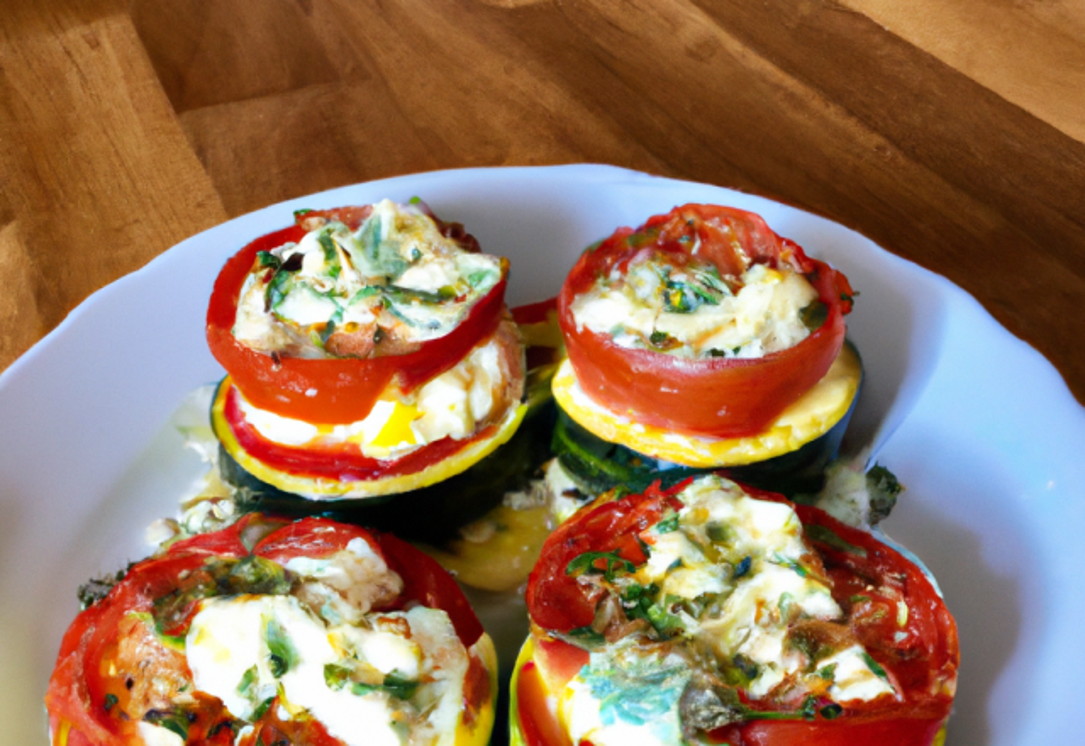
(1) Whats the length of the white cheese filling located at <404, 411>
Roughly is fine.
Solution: approximately 0.05 metres
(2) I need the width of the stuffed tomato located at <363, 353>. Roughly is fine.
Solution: approximately 0.06 metres
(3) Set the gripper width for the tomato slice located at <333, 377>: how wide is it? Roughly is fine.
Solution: approximately 0.06 metres
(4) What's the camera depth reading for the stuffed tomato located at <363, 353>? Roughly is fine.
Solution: approximately 0.26 metres
